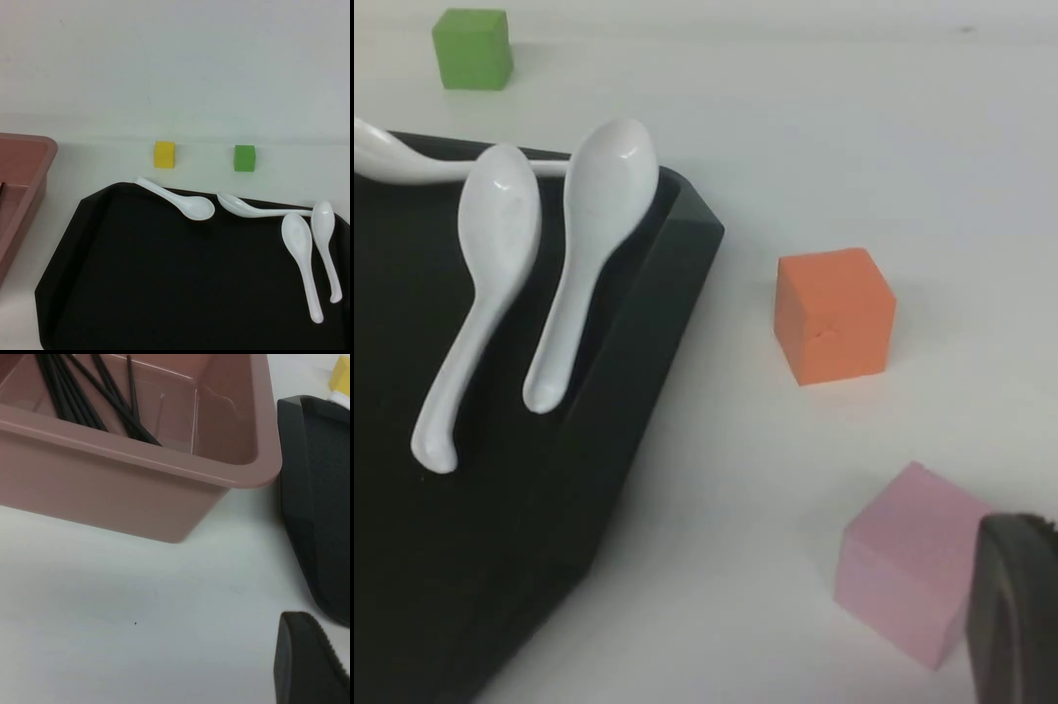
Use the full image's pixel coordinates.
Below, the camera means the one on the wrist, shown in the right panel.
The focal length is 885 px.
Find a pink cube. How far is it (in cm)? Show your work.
Position in the image: (898, 566)
Opposite edges: (875, 628), (959, 487)
Size in pixels = sqrt((959 - 875)^2 + (628 - 487)^2) = 164 px
Actual size: about 4.6 cm
Distance = focal length * actual size / size in pixels = 885 * 4.6 / 164 = 24.8 cm
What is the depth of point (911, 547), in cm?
23.4
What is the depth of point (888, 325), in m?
0.317
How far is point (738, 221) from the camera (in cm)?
41.5
